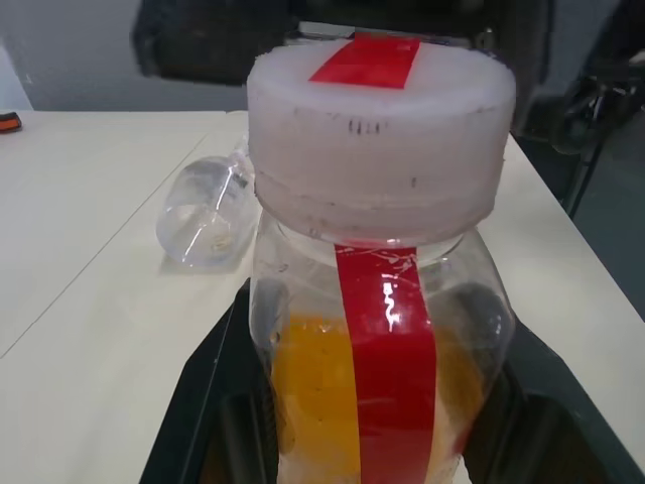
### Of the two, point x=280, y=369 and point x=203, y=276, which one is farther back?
Point x=203, y=276.

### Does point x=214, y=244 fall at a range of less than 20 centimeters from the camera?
No.

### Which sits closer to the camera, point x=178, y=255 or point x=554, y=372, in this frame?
Point x=554, y=372.

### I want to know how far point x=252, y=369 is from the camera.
6.2 centimeters.

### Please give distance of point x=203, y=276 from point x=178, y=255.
2.3 centimeters.

